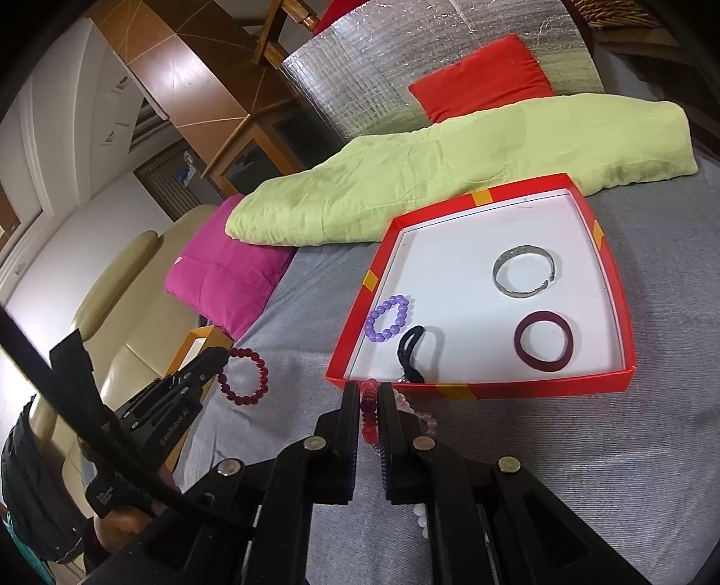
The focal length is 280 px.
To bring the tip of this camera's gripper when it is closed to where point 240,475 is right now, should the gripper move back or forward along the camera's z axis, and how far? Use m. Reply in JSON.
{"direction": "back", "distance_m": 0.067}

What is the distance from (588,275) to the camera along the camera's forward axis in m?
0.18

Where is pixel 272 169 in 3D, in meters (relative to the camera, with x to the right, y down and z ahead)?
(-0.342, -0.545, 0.880)

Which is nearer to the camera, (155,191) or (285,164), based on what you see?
(285,164)

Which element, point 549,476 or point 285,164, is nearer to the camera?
point 549,476

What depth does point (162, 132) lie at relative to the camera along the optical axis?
287.0 centimetres

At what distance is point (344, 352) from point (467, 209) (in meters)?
0.25

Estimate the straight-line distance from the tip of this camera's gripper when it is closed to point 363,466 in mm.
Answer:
115

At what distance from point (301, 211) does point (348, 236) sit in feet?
0.33

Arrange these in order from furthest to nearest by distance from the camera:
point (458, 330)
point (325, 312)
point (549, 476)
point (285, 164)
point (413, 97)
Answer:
point (285, 164) → point (413, 97) → point (325, 312) → point (458, 330) → point (549, 476)

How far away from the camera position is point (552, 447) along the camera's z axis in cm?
13.1

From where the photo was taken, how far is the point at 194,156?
3212 millimetres

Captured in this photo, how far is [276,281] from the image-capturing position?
0.59 m

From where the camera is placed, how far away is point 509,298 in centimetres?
22.2

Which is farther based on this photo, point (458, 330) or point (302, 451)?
point (458, 330)

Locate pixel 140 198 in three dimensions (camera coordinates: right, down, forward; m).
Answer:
(-3.511, -1.859, 2.950)

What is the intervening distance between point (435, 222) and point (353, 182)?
17.1 centimetres

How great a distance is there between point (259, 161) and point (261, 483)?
107.8 cm

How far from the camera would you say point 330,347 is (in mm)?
342

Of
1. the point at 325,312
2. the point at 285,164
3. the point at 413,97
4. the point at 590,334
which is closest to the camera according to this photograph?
the point at 590,334

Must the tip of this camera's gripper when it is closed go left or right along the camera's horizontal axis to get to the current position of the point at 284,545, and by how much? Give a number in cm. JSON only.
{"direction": "left", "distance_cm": 1.8}

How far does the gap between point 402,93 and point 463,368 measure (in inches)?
35.82

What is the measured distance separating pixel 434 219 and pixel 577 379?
0.30 meters

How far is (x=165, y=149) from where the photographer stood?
315.6 cm

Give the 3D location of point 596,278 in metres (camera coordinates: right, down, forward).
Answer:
(0.197, -0.033, 0.173)

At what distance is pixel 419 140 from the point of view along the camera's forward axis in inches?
19.60

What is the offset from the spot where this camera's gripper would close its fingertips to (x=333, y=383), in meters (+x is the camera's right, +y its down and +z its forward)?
(-0.033, 0.030, 0.142)
